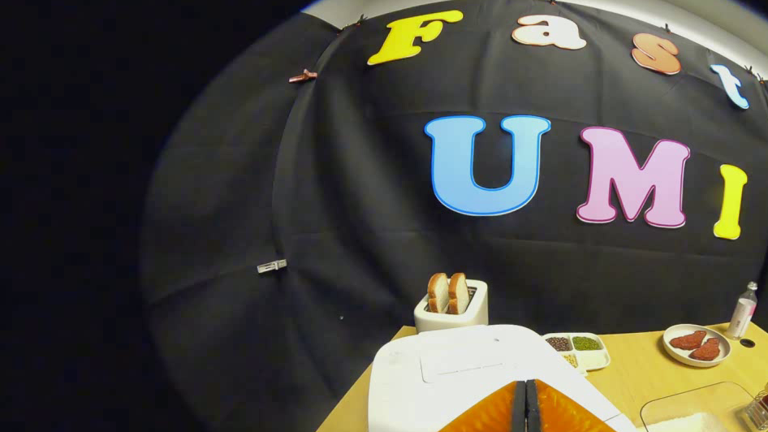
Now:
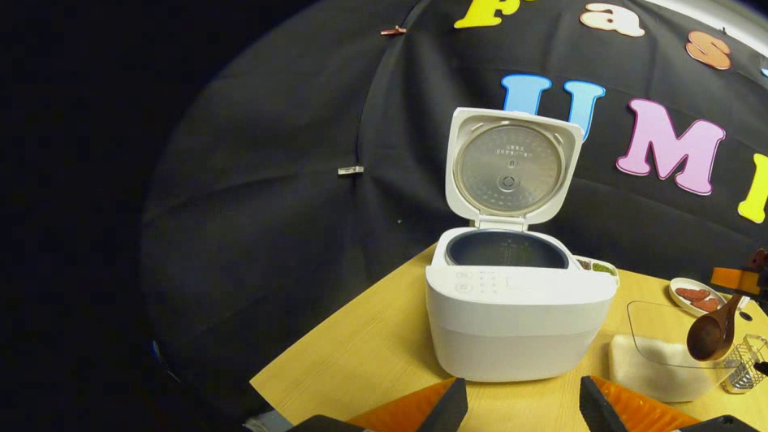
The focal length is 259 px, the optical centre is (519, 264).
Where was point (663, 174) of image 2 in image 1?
[631, 215]
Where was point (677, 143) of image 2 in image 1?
[641, 174]
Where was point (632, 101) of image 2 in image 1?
[584, 132]
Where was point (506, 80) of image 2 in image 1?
[430, 127]
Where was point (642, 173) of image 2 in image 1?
[608, 219]
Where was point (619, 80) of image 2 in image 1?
[564, 107]
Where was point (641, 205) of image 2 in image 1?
[612, 256]
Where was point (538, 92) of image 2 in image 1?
[471, 137]
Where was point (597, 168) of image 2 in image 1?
[556, 223]
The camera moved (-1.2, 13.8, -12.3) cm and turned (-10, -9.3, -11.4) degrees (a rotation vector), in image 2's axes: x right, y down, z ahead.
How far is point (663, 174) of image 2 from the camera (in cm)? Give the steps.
Same point in image 1: (631, 215)
Lens distortion: too large to triangulate
Estimated depth: about 69.7 cm
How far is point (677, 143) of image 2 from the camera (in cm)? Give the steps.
Same point in image 1: (641, 174)
Lens distortion: too large to triangulate
Estimated depth: about 63.6 cm
